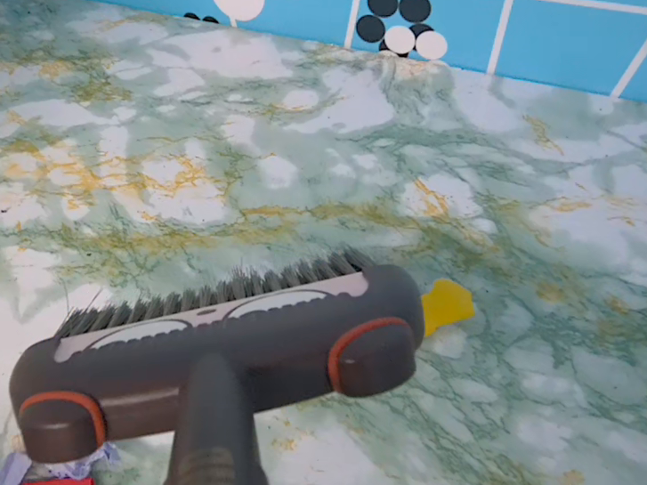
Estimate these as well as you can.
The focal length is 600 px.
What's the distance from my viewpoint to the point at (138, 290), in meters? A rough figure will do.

0.39 m.

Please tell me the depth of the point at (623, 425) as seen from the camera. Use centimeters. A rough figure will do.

36 cm.

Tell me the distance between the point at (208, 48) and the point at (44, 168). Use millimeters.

184 mm.

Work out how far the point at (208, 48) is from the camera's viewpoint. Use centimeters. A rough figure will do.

53 cm.

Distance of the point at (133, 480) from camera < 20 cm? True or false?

False.

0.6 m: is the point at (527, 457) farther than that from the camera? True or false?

False.

